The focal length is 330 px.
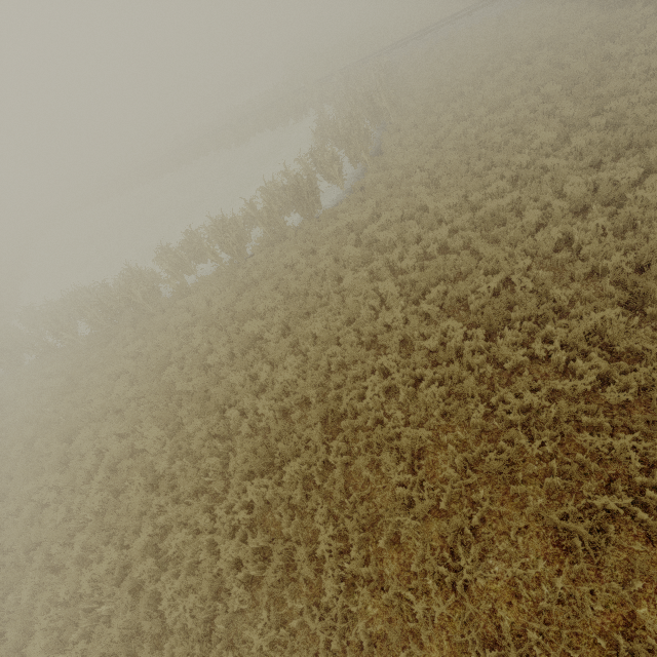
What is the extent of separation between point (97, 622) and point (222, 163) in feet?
113

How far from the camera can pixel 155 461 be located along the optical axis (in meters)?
9.37

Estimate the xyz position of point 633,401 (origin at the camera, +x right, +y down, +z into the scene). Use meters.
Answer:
(5.47, 1.31, 5.88)

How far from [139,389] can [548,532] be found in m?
12.7

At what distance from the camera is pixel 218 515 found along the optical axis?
7430 mm

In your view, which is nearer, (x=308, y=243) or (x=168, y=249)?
(x=308, y=243)

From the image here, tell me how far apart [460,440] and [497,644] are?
9.85 feet

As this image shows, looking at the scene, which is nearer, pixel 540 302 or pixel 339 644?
pixel 339 644

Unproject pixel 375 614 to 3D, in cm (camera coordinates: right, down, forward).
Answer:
(79, 481, 553)

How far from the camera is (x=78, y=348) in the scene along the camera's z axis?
16703mm

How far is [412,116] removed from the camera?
669 inches

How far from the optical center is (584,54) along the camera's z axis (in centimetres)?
1441

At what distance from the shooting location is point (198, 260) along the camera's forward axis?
17.5 m

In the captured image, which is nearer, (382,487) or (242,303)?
(382,487)

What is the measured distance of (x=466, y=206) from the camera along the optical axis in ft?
34.9

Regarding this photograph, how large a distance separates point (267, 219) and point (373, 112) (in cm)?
1019

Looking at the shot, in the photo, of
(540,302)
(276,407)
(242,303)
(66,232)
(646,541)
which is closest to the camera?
(646,541)

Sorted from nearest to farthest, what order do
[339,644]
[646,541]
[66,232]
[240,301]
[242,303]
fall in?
[646,541]
[339,644]
[242,303]
[240,301]
[66,232]

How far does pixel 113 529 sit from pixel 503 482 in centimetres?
943

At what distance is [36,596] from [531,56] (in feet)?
87.6

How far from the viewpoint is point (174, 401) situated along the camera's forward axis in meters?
11.1
